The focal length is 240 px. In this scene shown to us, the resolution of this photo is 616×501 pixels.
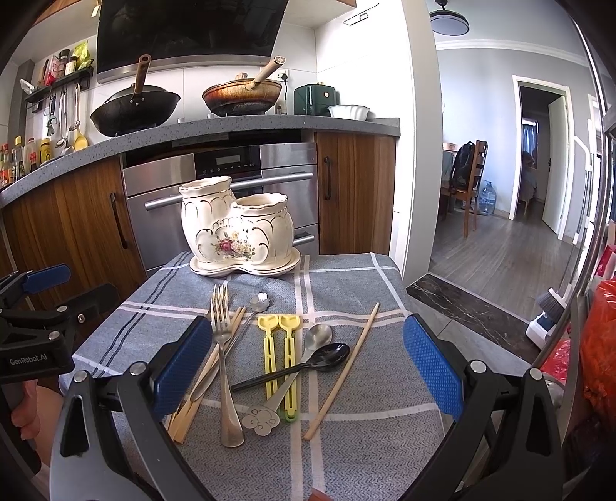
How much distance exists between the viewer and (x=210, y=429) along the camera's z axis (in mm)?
143

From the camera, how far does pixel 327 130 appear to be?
707 mm

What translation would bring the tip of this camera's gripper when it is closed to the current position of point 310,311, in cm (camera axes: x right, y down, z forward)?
(0.6, 3.5, 15.4)

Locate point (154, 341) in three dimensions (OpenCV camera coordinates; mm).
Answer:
(-183, 108, 232)

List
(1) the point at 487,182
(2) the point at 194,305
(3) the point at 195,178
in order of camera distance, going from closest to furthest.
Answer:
(2) the point at 194,305
(3) the point at 195,178
(1) the point at 487,182

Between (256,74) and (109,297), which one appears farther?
(256,74)

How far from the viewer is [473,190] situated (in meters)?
1.634

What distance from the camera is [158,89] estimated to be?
0.538 metres

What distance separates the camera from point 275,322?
0.269m

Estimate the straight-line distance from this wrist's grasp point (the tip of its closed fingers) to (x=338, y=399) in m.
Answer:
0.104

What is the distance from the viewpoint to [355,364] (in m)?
0.210

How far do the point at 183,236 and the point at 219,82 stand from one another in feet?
2.894

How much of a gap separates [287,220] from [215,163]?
0.381 metres

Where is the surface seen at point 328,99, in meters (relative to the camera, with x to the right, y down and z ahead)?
(0.125, -0.797, 1.044)

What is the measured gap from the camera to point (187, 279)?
0.361 m

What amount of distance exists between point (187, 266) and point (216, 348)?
21.4 cm

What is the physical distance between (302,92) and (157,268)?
3.555 feet

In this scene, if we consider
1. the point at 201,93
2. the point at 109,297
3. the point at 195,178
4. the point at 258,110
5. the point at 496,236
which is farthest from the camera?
the point at 496,236

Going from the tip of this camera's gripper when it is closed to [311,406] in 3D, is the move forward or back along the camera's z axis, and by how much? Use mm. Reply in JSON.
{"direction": "forward", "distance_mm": 40}

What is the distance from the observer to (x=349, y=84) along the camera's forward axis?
1001 millimetres

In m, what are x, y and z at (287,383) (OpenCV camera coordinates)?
(-0.016, 0.116, 0.189)

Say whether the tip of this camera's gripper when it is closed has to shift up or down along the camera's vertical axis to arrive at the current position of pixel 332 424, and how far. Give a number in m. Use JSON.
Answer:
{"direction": "down", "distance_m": 0.100}

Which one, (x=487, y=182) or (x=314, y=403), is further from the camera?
(x=487, y=182)

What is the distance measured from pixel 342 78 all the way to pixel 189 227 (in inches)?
47.90

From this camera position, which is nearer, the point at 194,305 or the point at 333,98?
the point at 194,305

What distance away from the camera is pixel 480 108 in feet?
6.814

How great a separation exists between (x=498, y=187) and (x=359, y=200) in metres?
2.868
